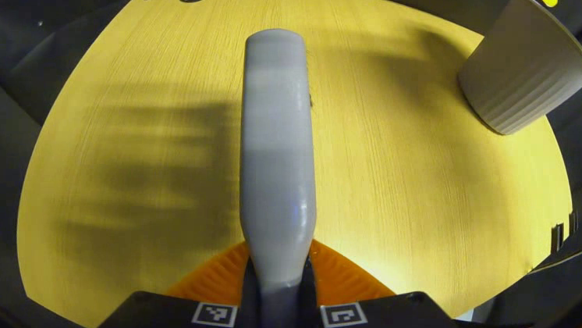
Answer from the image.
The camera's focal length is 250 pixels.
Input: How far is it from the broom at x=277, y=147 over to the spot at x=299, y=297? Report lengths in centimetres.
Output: roughly 7.9 cm
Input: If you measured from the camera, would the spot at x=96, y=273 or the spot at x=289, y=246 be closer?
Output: the spot at x=289, y=246
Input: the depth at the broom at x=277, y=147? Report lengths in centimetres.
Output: roughly 10.3 cm
